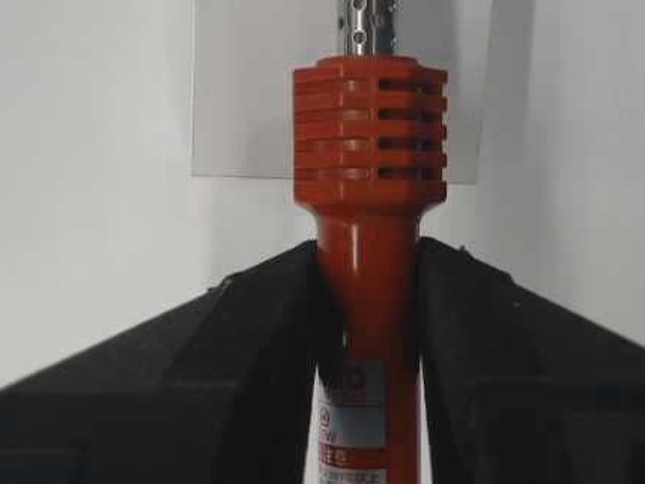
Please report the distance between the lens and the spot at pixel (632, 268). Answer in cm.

21.1 centimetres

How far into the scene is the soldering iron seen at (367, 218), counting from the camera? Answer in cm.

15.0 centimetres

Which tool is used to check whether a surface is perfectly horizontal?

A spirit level

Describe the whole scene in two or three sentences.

Two black gripper fingers come in from the lower left and right and close around a red-orange tool handle with a slotted, ribbed collar. A shiny metal tube with holes sticks out of the top of the handle, and a label is on its lower part. Behind it is a plain pale grey surface with a thin, see-through-looking sheet near the top.

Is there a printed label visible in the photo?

Yes, a printed label is visible near the bottom.

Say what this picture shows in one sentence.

A black two-fingered gripper is holding the red-orange handle of what looks like a soldering iron, with a perforated metal tube at its top.

